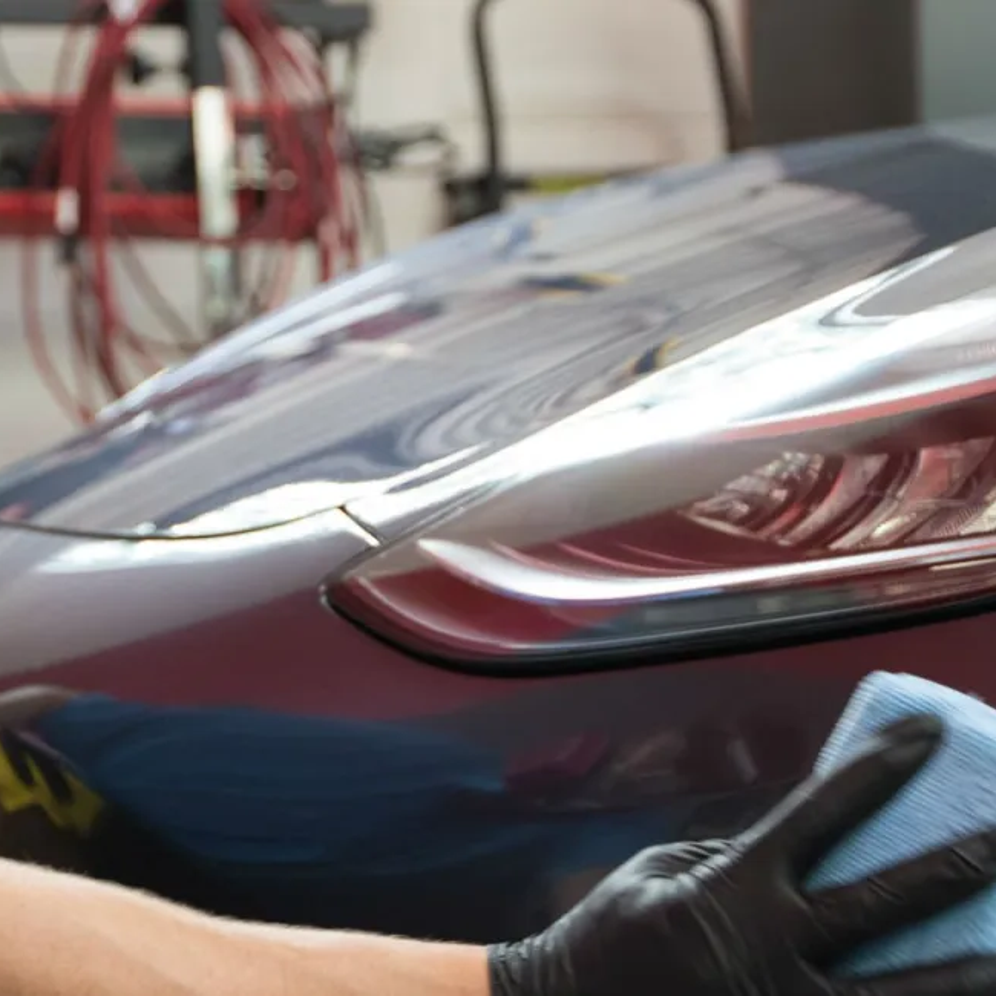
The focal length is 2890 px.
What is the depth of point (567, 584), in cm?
130.4
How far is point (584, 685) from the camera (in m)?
1.284
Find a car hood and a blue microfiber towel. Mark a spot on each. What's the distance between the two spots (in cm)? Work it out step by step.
Car hood: at (581, 313), depth ≈ 161.9 cm
Blue microfiber towel: at (959, 811), depth ≈ 119.5 cm
Difference in the image plane ≈ 25.5 cm
Depth difference = 161.9 - 119.5 = 42.4 cm
Straight-line distance = √(difference in the image plane² + depth difference²) = √(25.5² + 42.4²) = 49.5 cm
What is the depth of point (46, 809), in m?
1.418
